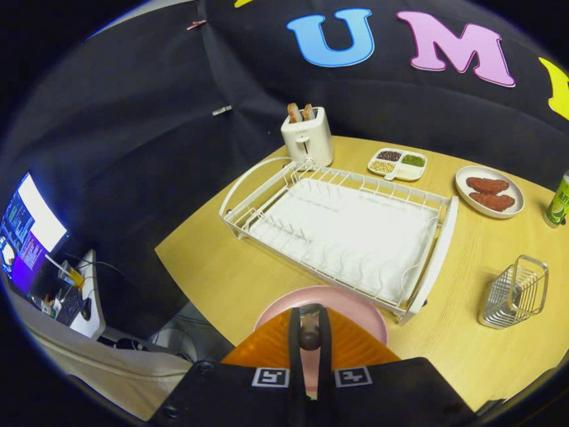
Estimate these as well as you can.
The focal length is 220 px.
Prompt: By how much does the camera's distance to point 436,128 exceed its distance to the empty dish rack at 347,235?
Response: 5.5 in

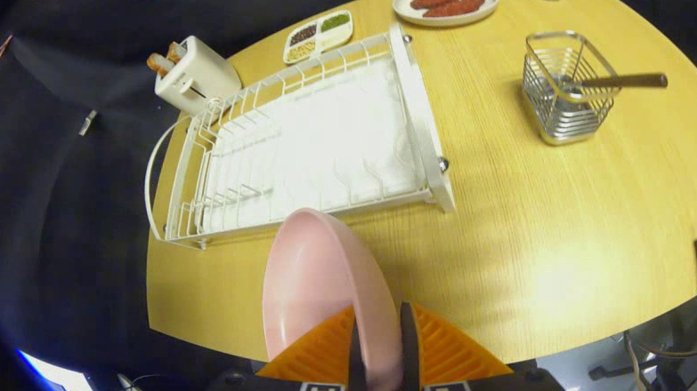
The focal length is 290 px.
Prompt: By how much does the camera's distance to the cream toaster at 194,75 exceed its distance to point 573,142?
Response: 7.6 in

